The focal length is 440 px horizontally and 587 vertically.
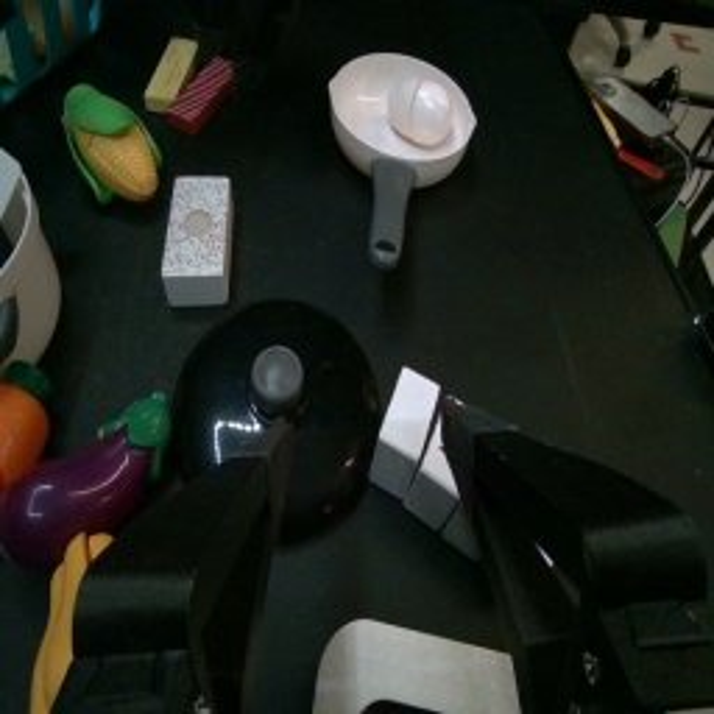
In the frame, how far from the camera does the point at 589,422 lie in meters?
0.27

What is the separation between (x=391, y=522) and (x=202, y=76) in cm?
32.2

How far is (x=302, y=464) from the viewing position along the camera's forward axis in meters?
0.21

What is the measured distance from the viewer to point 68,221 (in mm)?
293

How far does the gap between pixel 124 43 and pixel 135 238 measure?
0.667 ft

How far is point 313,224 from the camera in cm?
31.8

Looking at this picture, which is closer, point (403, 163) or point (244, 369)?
point (244, 369)

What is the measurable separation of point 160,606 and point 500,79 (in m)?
0.49

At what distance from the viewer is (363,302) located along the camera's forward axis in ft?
0.95

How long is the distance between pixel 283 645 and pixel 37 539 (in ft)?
0.35

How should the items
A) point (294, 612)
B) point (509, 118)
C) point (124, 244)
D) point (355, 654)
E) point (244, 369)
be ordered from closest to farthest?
point (355, 654), point (294, 612), point (244, 369), point (124, 244), point (509, 118)

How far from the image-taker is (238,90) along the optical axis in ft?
1.26

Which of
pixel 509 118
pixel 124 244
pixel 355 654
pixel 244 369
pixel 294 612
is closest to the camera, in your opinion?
pixel 355 654

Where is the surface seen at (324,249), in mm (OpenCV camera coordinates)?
(-23, -59, 308)

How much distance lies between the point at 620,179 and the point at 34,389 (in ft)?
1.48

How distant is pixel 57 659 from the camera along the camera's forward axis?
14.9 cm

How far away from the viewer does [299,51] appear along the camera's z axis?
1.403ft

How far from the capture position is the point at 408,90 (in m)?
0.36

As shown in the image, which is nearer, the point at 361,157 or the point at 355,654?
the point at 355,654

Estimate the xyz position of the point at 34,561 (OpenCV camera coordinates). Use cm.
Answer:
(-13.2, 6.2, 17.6)

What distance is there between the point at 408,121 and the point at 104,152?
0.23 m

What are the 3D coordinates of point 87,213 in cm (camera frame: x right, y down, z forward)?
(-18.6, -7.6, 29.9)

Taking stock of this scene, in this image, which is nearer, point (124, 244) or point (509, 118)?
point (124, 244)
